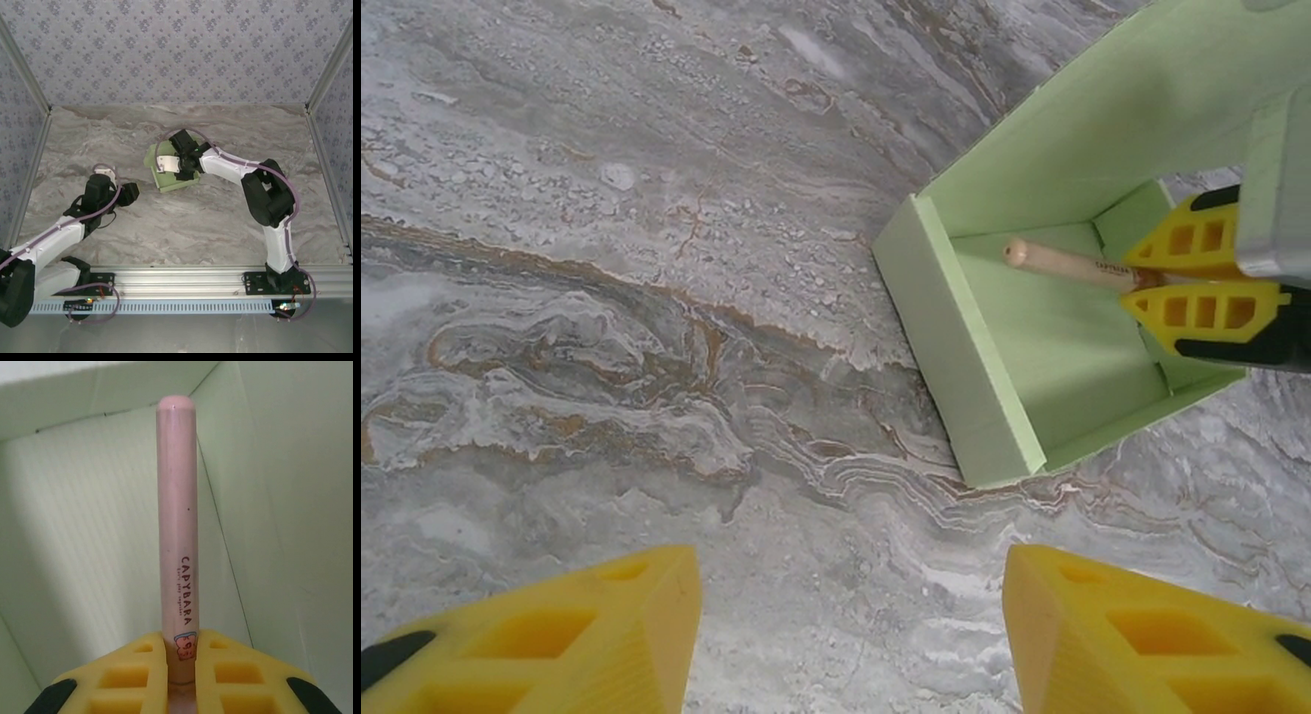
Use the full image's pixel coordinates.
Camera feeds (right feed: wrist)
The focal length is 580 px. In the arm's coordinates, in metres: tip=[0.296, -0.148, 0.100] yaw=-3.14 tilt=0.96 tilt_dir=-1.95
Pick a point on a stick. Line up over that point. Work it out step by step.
Stick: at (1071, 264)
Where the gripper would land: (705, 591)
Gap right in the picture ≈ 0.112 m
Gap up in the picture ≈ 0.114 m
Picture right, in the arm's axes = (cos(yaw), sin(yaw)) = (cos(-3.14), sin(-3.14)) = (-1.000, -0.002)
Picture up, in the arm's axes = (-sin(yaw), cos(yaw)) = (0.002, -1.000)
Move = gap right × picture right + gap up × picture up = 0.112 × (-1.000, -0.002) + 0.114 × (0.002, -1.000) = (-0.112, -0.114) m
Goal = tip + move = (0.296, -0.148) + (-0.112, -0.114) = (0.184, -0.262) m
Distance to move = √((-0.112)² + (-0.114)²) = 0.160 m
Lined up before the move (within 0.02 m)? 0.160 ≥ 0.02, so no
